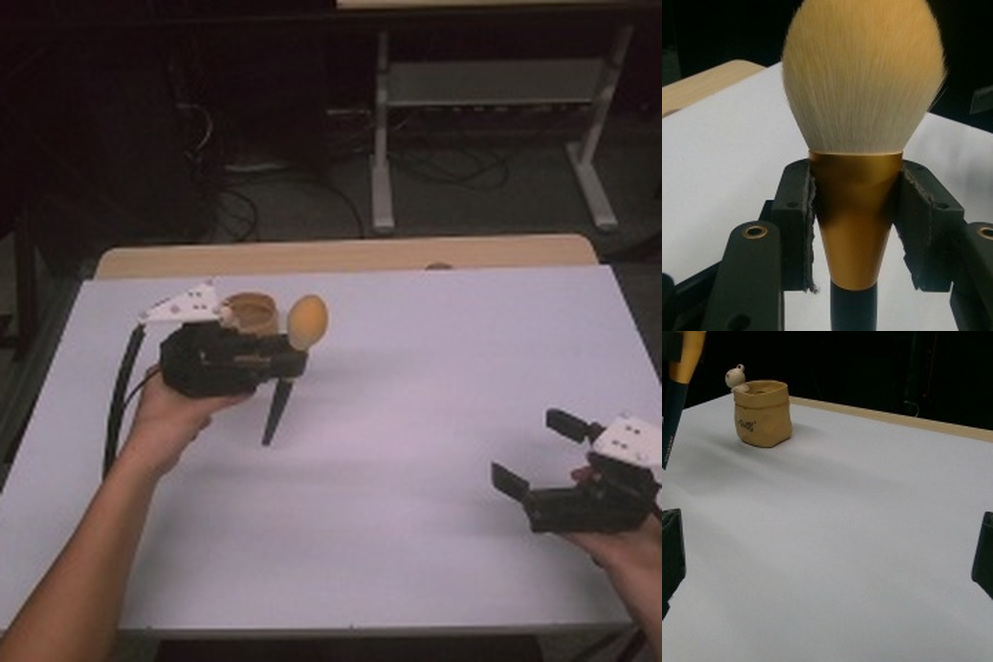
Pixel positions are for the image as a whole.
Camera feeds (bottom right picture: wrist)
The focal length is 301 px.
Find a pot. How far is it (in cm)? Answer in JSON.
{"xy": [763, 413], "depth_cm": 40.3}
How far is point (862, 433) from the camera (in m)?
0.439
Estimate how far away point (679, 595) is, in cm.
22.3
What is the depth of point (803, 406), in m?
0.572
